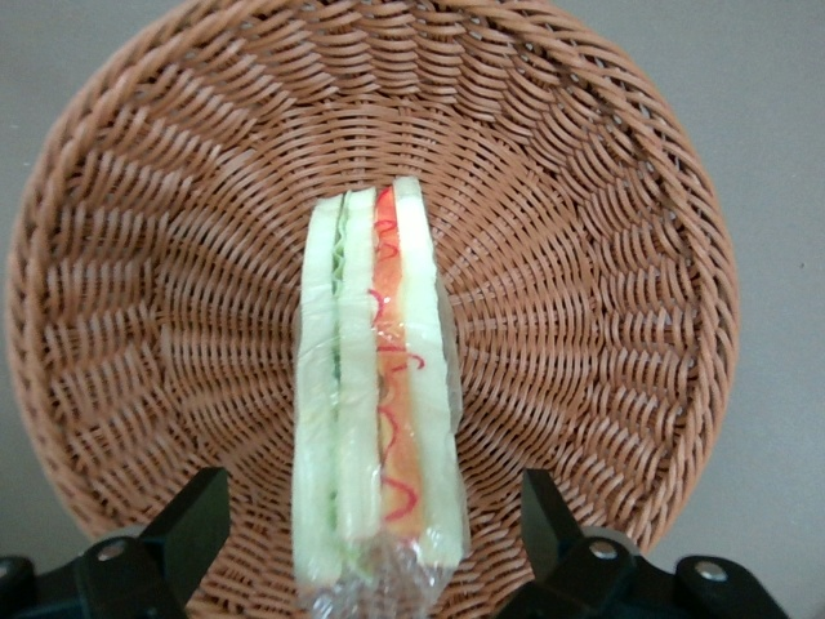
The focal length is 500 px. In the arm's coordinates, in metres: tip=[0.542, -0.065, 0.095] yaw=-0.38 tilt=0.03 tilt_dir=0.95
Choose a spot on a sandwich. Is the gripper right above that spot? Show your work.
Sandwich: pixel (377, 413)
Where the gripper would land: (378, 476)
Gap right in the image ≈ 0.000 m
Gap up in the image ≈ 0.026 m
Image right, in the arm's axes = (cos(yaw), sin(yaw)) = (cos(-0.38), sin(-0.38)) = (0.929, -0.371)
Image up, in the arm's axes = (-sin(yaw), cos(yaw)) = (0.371, 0.929)
Move = gap right · image right + gap up · image up = 0.000 · (0.929, -0.371) + 0.026 · (0.371, 0.929) = (0.010, 0.024) m
Goal = tip + move = (0.542, -0.065) + (0.010, 0.024) = (0.552, -0.041) m
Length of the move = √(0.010² + 0.024²) = 0.026 m
Lined up (within 0.02 m)? 0.026 ≥ 0.02, so no
